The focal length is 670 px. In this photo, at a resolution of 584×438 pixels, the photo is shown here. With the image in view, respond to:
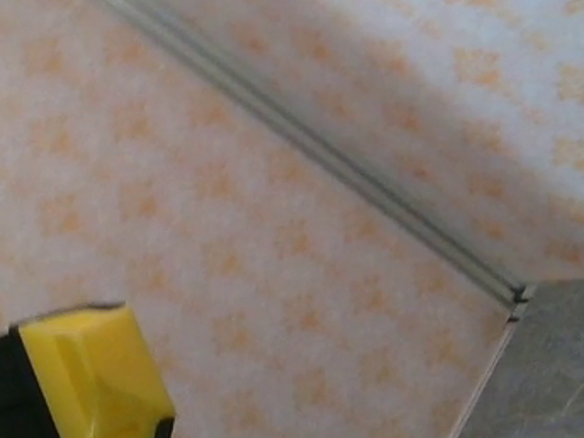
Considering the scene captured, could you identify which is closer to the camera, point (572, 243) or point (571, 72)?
point (571, 72)

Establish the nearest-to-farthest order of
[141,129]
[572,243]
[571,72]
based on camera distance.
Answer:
1. [571,72]
2. [572,243]
3. [141,129]

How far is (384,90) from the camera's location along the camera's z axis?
2.283ft

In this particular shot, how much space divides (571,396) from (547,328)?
0.117 metres

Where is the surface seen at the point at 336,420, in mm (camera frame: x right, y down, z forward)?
(56, 254, 823)

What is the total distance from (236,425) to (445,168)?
388 mm

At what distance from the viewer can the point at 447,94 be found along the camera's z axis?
643 millimetres

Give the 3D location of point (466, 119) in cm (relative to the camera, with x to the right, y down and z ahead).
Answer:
(16.9, -9.6, 66.1)

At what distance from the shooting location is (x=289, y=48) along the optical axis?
729 mm

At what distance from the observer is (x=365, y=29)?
628 millimetres

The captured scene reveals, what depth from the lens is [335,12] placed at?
634 mm

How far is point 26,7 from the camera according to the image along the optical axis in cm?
77.7

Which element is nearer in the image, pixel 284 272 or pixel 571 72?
pixel 571 72

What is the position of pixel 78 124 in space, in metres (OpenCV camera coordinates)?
(-0.249, -0.109, 0.777)

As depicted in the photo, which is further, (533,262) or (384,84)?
(533,262)

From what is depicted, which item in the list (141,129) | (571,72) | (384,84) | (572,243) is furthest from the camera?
(141,129)

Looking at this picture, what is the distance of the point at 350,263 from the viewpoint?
33.64 inches

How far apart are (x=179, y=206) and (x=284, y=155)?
5.88 inches

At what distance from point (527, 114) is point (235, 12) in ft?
1.063

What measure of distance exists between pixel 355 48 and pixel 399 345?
1.291 feet

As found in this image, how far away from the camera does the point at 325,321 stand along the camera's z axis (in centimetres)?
83.5

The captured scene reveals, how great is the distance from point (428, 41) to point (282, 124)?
0.903 feet

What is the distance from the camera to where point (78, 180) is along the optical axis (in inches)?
30.22
